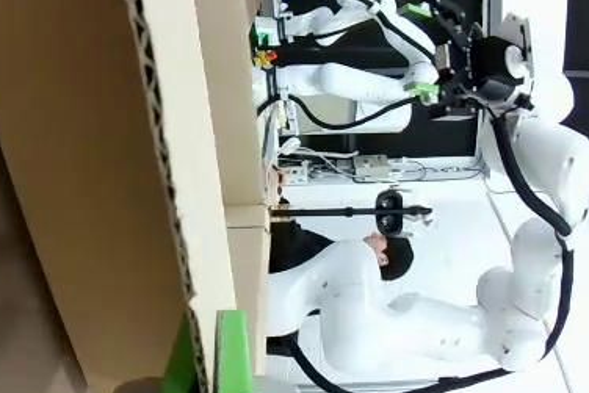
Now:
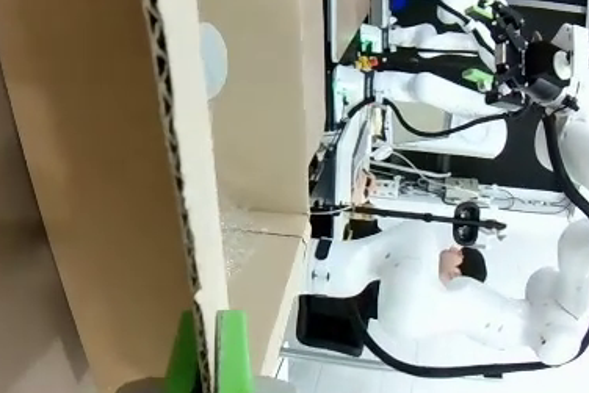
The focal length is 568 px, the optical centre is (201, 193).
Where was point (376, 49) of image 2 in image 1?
[273, 41]
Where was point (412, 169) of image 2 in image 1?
[319, 154]
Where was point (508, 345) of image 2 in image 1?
[466, 356]
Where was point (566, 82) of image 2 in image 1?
[520, 80]
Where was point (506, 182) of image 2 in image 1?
[415, 153]
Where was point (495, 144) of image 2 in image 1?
[401, 119]
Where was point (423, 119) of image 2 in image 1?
[330, 110]
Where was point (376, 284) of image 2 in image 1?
[315, 314]
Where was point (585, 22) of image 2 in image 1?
out of view
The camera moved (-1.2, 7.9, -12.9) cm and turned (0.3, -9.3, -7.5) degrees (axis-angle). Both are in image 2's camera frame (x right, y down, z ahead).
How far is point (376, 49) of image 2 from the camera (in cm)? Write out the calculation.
In image 1: (273, 41)
Lens distortion: too large to triangulate
Depth by eye ~ 258.9 cm
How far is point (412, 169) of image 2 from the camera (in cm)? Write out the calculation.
In image 1: (319, 154)
Lens distortion: too large to triangulate
Depth by eye ~ 504.5 cm
